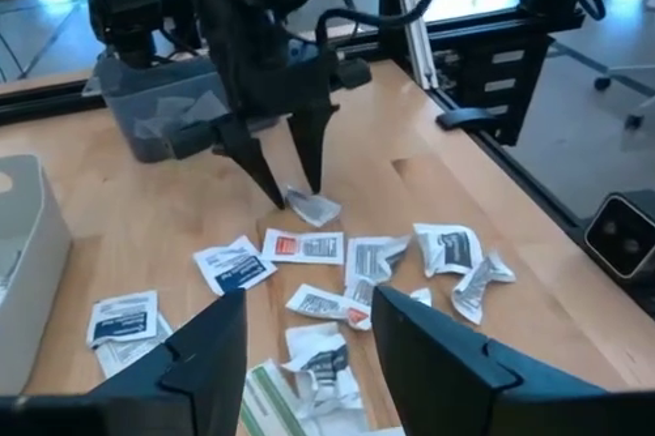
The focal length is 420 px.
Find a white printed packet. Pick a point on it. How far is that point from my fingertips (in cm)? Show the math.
Where the fingertips would meet: pixel (306, 300), depth ≈ 11.0 cm
White printed packet: pixel (311, 248), depth ≈ 33.7 cm
Ahead = object depth − fingertip depth = 33.7 − 11.0 = 22.7 cm
Right of the fingertips ≈ 2.5 cm
Down from the fingertips ≈ -0.2 cm
Total distance = √(ahead² + right² + down²) = √(22.7² + 2.5² + (-0.2)²) = 22.8 cm
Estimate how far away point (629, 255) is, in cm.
26.4
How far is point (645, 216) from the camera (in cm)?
25.2
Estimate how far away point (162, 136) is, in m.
0.45
